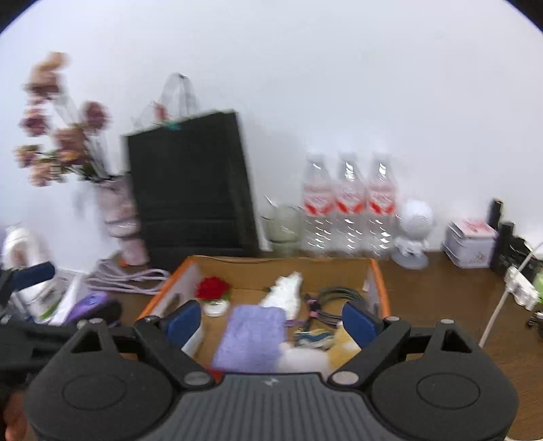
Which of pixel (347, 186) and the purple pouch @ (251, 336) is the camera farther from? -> pixel (347, 186)
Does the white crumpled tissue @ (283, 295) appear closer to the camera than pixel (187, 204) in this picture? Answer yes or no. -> yes
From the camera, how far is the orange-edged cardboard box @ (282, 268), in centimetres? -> 42.6 centimetres
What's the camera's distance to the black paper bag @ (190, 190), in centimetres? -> 44.8 centimetres
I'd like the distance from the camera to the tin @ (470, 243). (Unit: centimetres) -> 39.9 centimetres
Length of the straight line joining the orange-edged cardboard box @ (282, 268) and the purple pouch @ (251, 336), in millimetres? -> 134 millimetres
